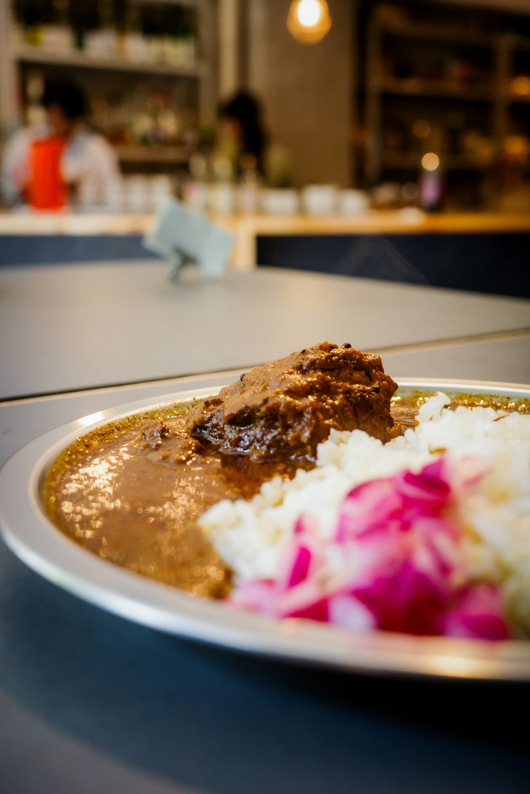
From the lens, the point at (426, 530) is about 0.51 meters away.
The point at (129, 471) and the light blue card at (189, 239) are 0.54 meters apart.
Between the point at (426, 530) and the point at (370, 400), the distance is 0.11 meters.
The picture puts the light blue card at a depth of 1.08 meters.
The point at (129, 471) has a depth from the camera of 0.57 meters.
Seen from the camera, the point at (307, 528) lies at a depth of 0.52 meters.
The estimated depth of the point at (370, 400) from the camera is 0.60 meters.
